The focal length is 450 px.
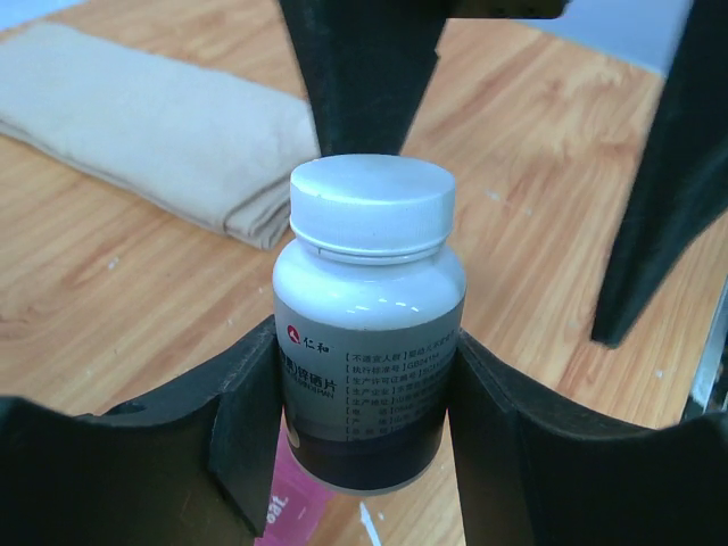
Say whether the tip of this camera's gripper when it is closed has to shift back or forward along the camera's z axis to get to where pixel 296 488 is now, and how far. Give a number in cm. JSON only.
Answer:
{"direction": "forward", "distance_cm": 5.9}

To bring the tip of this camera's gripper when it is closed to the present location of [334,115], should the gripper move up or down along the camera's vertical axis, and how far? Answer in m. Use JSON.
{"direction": "up", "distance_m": 0.061}

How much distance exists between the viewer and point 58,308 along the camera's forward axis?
28.2cm

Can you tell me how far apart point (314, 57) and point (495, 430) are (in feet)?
0.316

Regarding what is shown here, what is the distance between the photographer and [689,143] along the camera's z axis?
0.224ft

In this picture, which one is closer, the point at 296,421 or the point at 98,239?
the point at 296,421

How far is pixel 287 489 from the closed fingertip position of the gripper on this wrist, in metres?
0.107

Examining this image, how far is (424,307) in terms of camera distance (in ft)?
0.319

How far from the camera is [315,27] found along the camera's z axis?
10.6 centimetres

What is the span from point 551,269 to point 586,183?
0.106 metres

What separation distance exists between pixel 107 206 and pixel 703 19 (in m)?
0.368

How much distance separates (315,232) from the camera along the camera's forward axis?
9.4 cm

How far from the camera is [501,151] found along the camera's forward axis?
15.51 inches

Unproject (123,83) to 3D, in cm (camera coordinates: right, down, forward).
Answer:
(-21.8, -17.0, 38.7)

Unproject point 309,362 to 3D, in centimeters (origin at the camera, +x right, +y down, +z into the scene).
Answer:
(-1.4, 2.0, 10.4)

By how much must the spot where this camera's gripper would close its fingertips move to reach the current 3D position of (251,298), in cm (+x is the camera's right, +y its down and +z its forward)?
(-7.8, -0.4, 14.4)

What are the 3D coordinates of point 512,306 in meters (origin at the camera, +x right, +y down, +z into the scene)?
(0.096, 0.020, 0.301)

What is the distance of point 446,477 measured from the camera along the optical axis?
23.6 cm

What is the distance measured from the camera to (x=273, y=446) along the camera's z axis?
121 mm

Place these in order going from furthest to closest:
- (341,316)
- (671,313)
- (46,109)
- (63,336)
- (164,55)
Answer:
(164,55)
(46,109)
(671,313)
(63,336)
(341,316)

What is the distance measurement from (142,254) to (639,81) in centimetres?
51.9

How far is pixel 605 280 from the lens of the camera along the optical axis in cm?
8.7

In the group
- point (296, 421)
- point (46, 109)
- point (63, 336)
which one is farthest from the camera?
point (46, 109)

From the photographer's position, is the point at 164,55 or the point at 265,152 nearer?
the point at 265,152

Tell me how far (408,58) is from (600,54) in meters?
0.491

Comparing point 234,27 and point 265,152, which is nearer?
point 265,152

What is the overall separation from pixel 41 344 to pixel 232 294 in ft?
0.381
